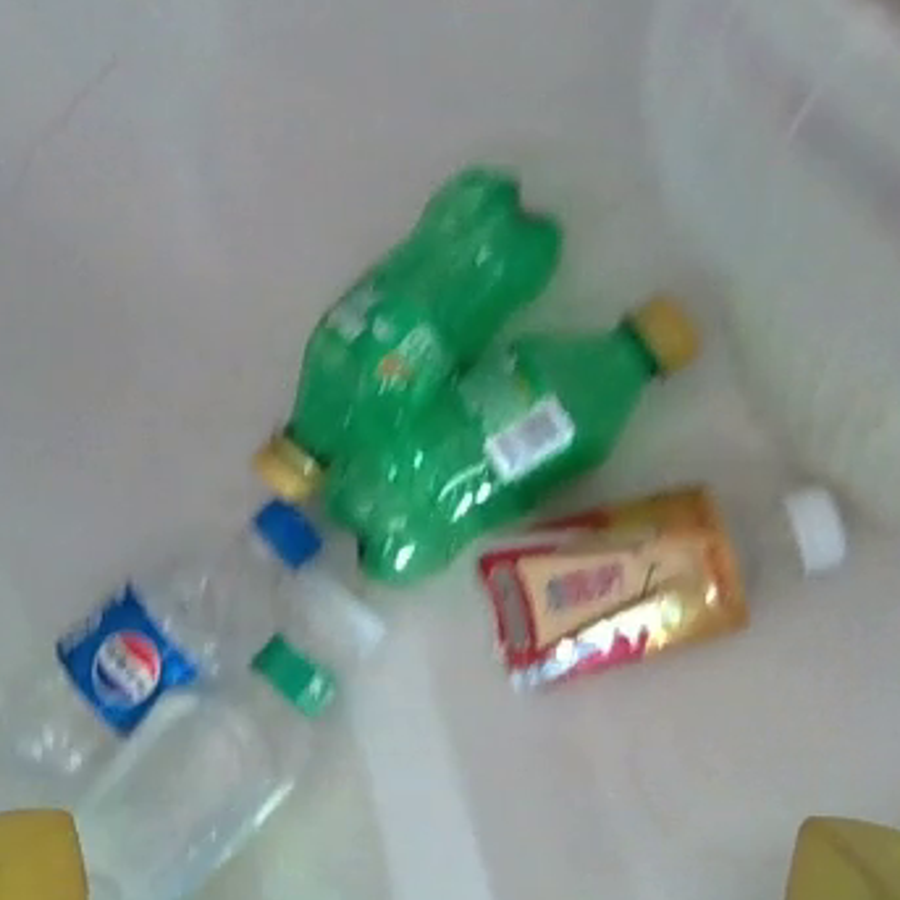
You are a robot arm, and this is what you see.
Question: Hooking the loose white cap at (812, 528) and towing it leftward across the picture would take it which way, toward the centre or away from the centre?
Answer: Toward the centre

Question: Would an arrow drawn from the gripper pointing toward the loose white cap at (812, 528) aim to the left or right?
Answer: Right

